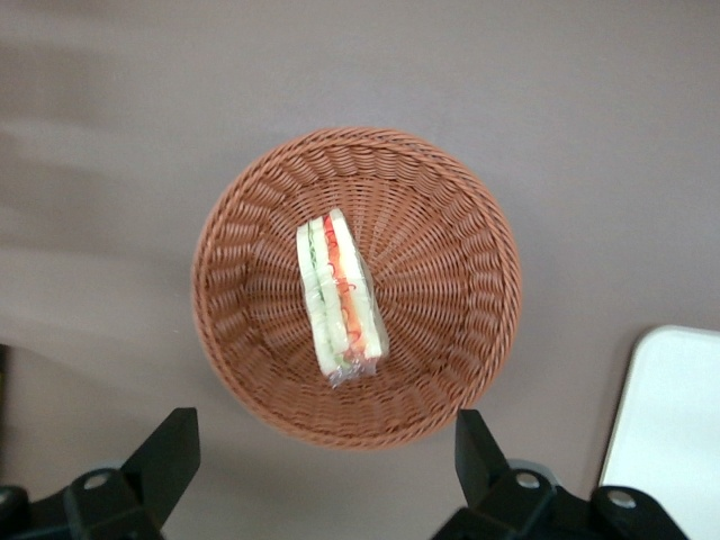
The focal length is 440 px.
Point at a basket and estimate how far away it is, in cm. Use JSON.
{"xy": [449, 246], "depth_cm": 42.0}
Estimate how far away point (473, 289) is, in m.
0.42
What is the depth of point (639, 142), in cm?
41.7
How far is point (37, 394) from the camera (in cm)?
46.2
